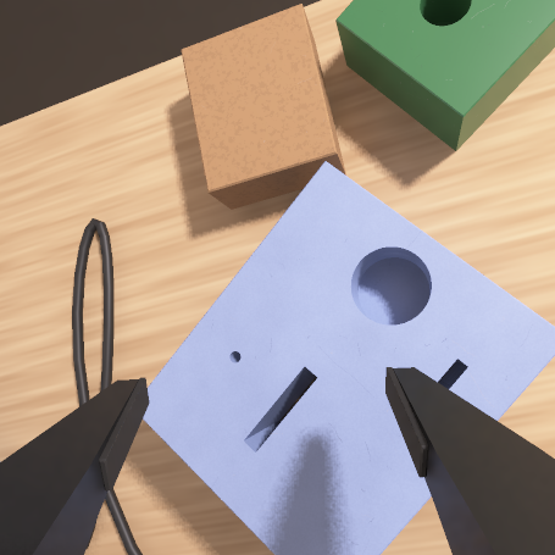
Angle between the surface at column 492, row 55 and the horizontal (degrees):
0
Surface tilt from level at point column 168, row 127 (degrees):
0
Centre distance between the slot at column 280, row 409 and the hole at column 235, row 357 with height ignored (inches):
1
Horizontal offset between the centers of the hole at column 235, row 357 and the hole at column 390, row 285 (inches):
3
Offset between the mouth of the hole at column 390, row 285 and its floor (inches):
1
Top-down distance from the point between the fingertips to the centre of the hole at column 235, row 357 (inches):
1
